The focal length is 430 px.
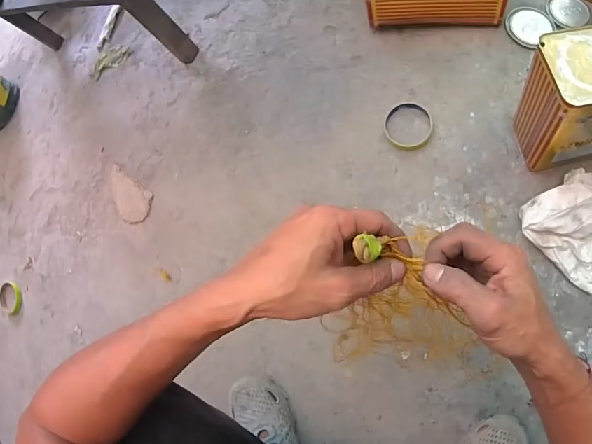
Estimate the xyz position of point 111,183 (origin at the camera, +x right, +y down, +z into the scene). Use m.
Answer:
(-0.410, -0.087, 0.889)

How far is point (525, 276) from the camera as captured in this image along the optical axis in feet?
0.91

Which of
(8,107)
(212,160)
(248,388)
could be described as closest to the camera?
(248,388)

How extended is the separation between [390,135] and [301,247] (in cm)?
48.6

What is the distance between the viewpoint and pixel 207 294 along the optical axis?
0.29m

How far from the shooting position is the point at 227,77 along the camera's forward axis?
84.2 cm

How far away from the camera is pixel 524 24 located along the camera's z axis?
2.235ft

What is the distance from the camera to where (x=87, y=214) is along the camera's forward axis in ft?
2.96

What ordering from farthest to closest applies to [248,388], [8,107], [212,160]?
[8,107]
[212,160]
[248,388]

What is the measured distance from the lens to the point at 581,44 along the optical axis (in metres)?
0.41

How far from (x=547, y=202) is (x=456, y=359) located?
0.28 metres

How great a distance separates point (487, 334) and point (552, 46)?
0.37 m

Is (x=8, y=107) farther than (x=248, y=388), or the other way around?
(x=8, y=107)

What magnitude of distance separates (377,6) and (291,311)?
0.60 meters

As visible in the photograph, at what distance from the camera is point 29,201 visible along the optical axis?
99.2cm

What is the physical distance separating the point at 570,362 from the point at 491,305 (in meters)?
0.10

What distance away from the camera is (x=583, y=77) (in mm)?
401

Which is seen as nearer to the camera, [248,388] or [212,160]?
[248,388]

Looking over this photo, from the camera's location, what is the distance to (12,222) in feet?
3.30

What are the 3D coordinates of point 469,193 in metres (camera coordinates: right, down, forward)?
(0.278, -0.048, 0.655)

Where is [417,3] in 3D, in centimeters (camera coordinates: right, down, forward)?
(20.3, -38.6, 66.2)

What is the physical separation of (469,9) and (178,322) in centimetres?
69.4
